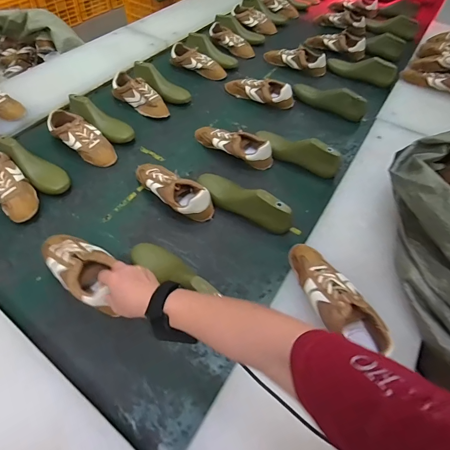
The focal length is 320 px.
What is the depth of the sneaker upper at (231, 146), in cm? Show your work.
Edge pixels: (196, 130), (272, 163)
Actual span ≈ 23.8 cm
Apparent span = √((272 - 196)² + (163 - 130)²) = 83 px
Depth = focal length × actual span / apparent span = 320 × 23.8 / 83 = 91.8 cm
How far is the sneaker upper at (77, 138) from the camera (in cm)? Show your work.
Edge pixels: (50, 113), (114, 164)
Actual span ≈ 23.6 cm
Apparent span = √((114 - 50)² + (164 - 113)²) = 82 px
Depth = focal length × actual span / apparent span = 320 × 23.6 / 82 = 92.1 cm
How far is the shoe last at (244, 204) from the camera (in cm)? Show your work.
Edge pixels: (197, 178), (293, 223)
Actual span ≈ 25.4 cm
Apparent span = √((293 - 197)² + (223 - 178)²) = 106 px
Depth = focal length × actual span / apparent span = 320 × 25.4 / 106 = 76.7 cm
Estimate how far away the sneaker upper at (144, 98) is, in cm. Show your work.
Edge pixels: (113, 78), (169, 115)
Actual span ≈ 22.5 cm
Apparent span = √((169 - 113)² + (115 - 78)²) = 67 px
Depth = focal length × actual span / apparent span = 320 × 22.5 / 67 = 107.5 cm
